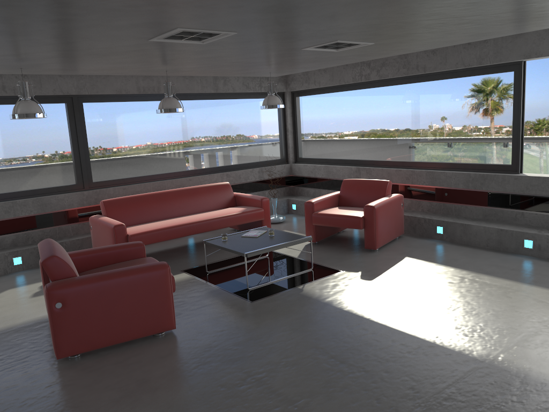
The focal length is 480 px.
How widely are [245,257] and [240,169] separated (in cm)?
426

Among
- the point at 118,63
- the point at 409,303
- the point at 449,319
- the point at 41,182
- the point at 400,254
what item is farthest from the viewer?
the point at 41,182

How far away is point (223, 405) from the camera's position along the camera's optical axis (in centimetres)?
323

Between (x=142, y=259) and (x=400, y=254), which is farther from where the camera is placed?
(x=400, y=254)

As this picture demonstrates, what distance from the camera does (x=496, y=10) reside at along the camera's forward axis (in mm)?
3823

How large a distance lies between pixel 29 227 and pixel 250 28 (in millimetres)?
5001

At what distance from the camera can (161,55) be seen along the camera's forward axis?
5.09m

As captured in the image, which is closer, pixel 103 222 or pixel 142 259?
pixel 142 259

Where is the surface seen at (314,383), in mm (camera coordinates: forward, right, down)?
(3427, 292, 1281)

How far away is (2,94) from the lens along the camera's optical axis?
21.9 ft

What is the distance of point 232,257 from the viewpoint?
6782mm

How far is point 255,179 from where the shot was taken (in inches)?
376

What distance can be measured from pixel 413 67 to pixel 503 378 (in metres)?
5.29

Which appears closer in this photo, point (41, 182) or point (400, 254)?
point (400, 254)

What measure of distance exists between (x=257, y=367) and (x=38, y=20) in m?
2.94

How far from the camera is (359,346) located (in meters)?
3.94

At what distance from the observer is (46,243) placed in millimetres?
4412

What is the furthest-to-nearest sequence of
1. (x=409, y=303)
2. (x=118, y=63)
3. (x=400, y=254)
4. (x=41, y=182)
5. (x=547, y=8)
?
(x=41, y=182) > (x=400, y=254) > (x=118, y=63) > (x=409, y=303) > (x=547, y=8)

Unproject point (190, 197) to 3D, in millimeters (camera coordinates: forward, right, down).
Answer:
(7741, -1375, -135)

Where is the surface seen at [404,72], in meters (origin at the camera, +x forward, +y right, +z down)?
(7.54, 2.06, -2.11)

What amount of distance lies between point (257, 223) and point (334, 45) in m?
3.50

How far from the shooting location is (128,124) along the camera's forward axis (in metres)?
7.99

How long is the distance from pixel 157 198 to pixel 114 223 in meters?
1.23
